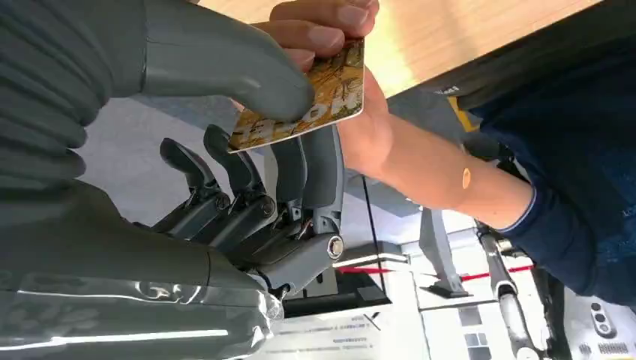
Give me the depth of the spot at (x=576, y=240). Answer: 40.8 cm
Tell me the distance between the camera and the spot at (x=596, y=264). Answer: 40.9 cm
does the spot at (x=601, y=256) exceed 19 cm in distance from the camera Answer: yes
The spot at (x=594, y=270) is how far from the camera? Answer: 41.2 cm
What's the length of the vector from the spot at (x=596, y=264) to the spot at (x=601, y=256)? Answer: 1.2 cm
Quick one: depth of the spot at (x=545, y=217)? Answer: 39.7 cm
